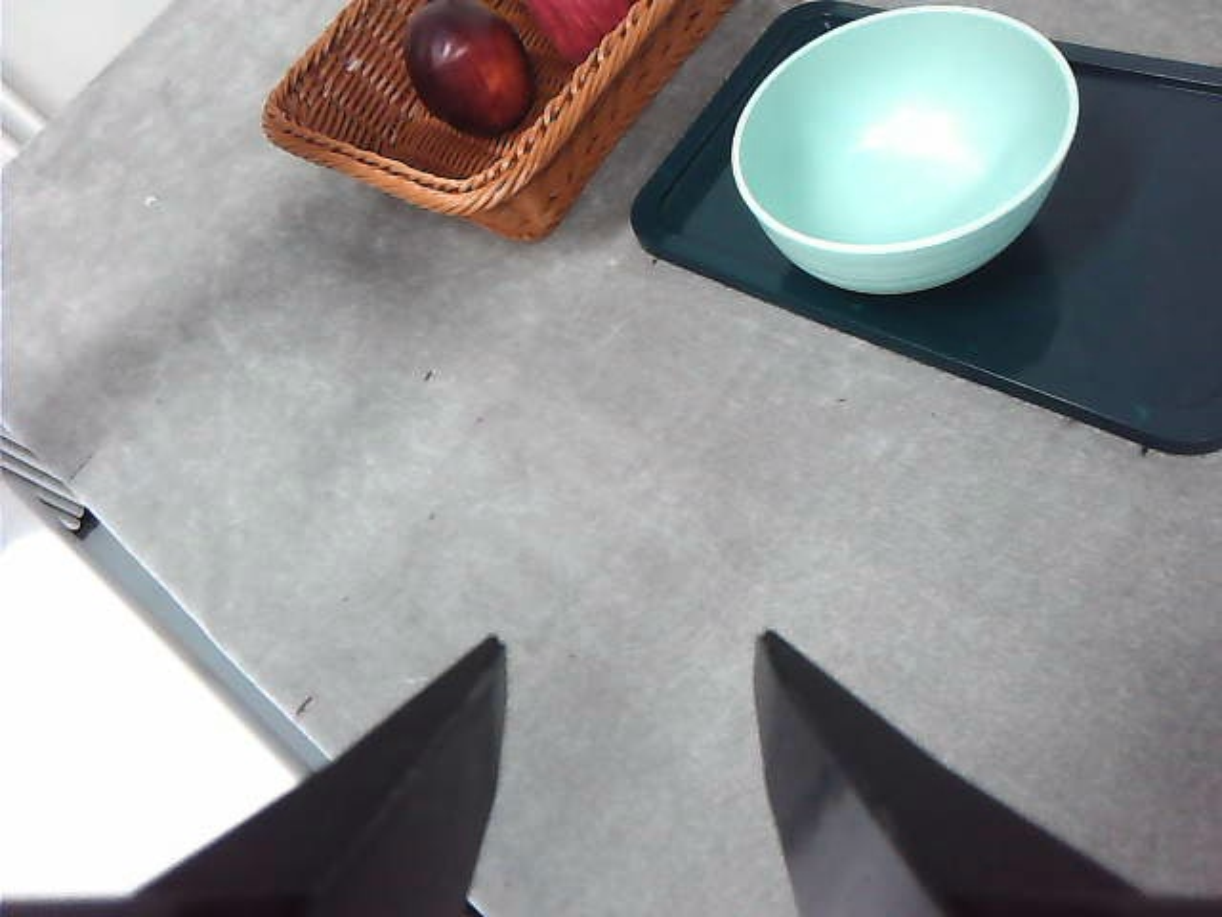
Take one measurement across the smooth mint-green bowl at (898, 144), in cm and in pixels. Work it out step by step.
Physical span ≈ 11.7 cm
Edges: (771, 242), (1051, 42)
Apparent span = √((1051 - 771)² + (242 - 42)²) = 344 px
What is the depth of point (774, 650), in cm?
11.4
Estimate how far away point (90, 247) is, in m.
0.57
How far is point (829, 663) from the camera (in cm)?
29.2
